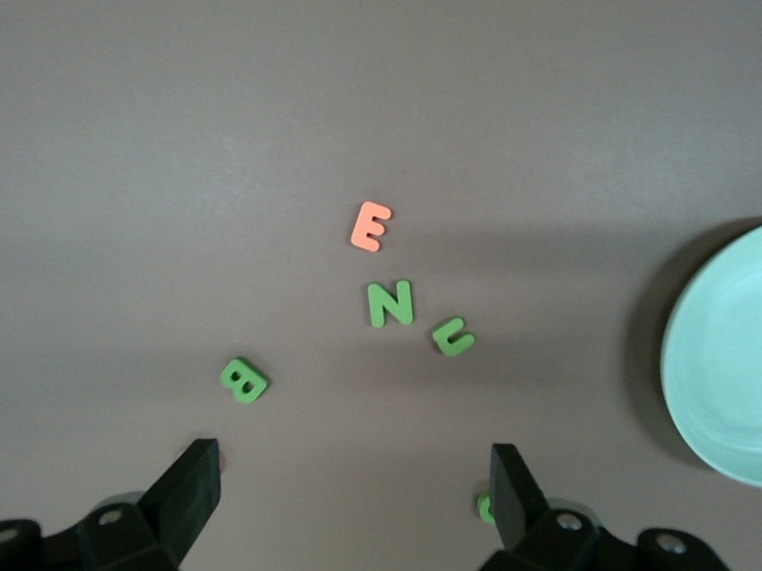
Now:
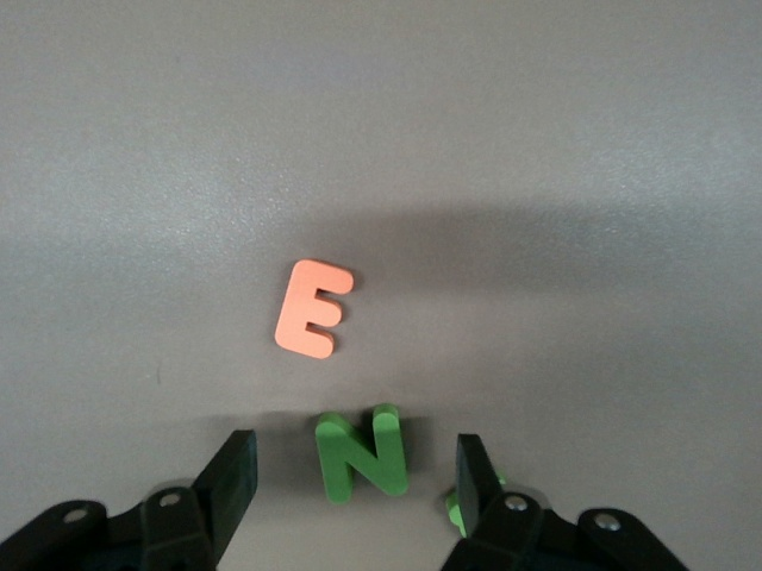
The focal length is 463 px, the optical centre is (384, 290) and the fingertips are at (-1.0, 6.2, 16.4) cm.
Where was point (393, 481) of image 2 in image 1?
[405, 316]
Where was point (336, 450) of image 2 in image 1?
[378, 299]
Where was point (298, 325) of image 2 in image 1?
[362, 234]
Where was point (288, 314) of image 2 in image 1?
[358, 228]
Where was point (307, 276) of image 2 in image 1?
[368, 210]
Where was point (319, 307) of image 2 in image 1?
[373, 225]
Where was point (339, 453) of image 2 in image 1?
[379, 300]
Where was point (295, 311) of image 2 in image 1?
[361, 227]
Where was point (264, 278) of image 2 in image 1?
[347, 209]
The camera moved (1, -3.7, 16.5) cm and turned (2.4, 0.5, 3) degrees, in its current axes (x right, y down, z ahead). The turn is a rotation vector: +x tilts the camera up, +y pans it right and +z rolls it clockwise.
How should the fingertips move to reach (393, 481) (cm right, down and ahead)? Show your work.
Same point in image 1: (405, 316)
Lens distortion: small
With the camera's turn undone = (405, 316) rotated by (-2.4, -0.5, -3) degrees = (403, 334)
Parallax in y = 334 − 481 = -147 px
Pixels from centre = 334 − 290 = 44 px
Depth = (focal length × move down − pixels from centre × move ahead) ÷ parallax = (463 × (-3.7) − 44 × 16.5) ÷ (-147) = (-1713.1 − 726) ÷ (-147) = -2439.1 ÷ (-147) = 16.6 cm
Right of the camera = (x − centre x) × depth ÷ focal length = (393 − 384) × 16.6 ÷ 463 = 0.3 cm
Down from the camera = (y − centre y) × depth ÷ focal length = (481 − 290) × 16.6 ÷ 463 = 6.8 cm
Offset = (right, down, depth) − fingertips = (0.3, 6.8, 16.6) − (-1.0, 6.2, 16.4) = (1.3, 0.6, 0.2) cm
Would the fingertips close on that exact spot? yes
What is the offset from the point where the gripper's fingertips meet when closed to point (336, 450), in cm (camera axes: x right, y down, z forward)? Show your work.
Same point in image 1: (378, 299)
Lens distortion: small
With the camera's turn undone = (378, 299) rotated by (-2.4, -0.5, -3) degrees = (375, 319)
Parallax in y = 319 − 450 = -131 px
Pixels from centre = 319 − 290 = 29 px
Depth = (focal length × move down − pixels from centre × move ahead) ÷ parallax = (463 × (-3.7) − 29 × 16.5) ÷ (-131) = (-1713.1 − 478.5) ÷ (-131) = -2191.6 ÷ (-131) = 16.7 cm
Right of the camera = (x − centre x) × depth ÷ focal length = (336 − 384) × 16.7 ÷ 463 = -1.7 cm
Down from the camera = (y − centre y) × depth ÷ focal length = (450 − 290) × 16.7 ÷ 463 = 5.8 cm
Offset = (right, down, depth) − fingertips = (-1.7, 5.8, 16.7) − (-1.0, 6.2, 16.4) = (-0.7, -0.4, 0.3) cm
Would the fingertips close on that exact spot? yes
